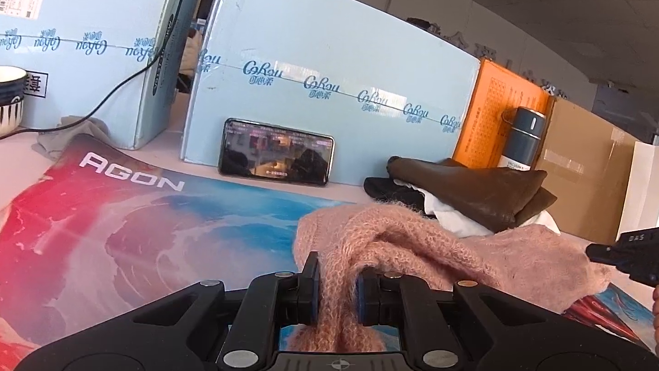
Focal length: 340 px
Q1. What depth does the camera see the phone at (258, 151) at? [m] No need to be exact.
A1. 0.45 m

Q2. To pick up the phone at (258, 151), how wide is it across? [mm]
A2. 74 mm

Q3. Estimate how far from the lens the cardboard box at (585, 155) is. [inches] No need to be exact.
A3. 25 in

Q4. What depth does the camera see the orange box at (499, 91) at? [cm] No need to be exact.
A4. 62 cm

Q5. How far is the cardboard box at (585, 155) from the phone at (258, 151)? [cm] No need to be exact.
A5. 69 cm

